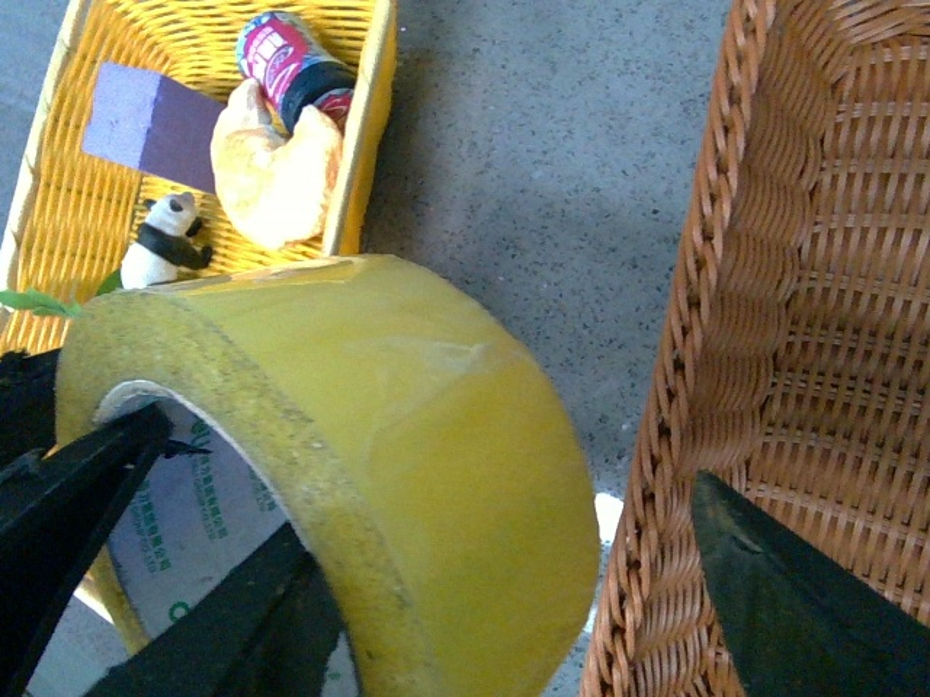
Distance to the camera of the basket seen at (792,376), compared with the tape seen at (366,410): farther.
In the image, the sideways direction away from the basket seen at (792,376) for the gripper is left.
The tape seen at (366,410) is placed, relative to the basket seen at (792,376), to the left in this shot.
